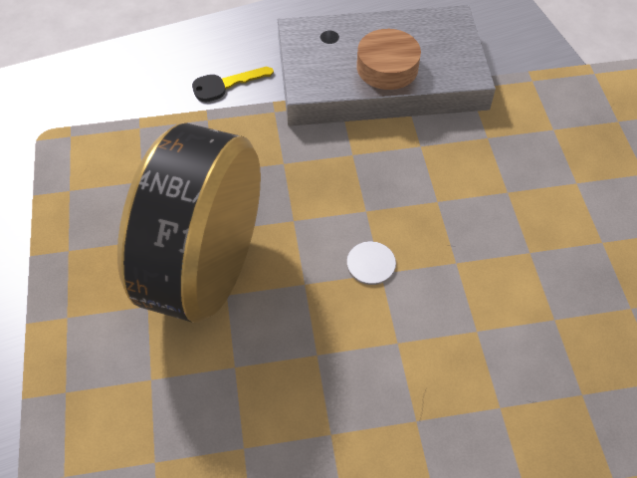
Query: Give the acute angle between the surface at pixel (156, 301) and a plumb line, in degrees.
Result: 1 degree
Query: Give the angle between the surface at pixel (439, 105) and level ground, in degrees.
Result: 90 degrees
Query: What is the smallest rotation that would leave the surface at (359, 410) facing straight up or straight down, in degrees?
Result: 0 degrees
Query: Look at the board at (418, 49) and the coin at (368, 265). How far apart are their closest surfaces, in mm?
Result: 82 millimetres
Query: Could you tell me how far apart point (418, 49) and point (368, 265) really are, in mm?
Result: 128 millimetres
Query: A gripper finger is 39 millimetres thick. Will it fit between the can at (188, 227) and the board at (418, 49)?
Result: yes
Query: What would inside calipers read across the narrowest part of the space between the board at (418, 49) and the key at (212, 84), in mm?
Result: 5 millimetres
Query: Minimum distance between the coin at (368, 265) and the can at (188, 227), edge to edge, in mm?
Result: 48 millimetres
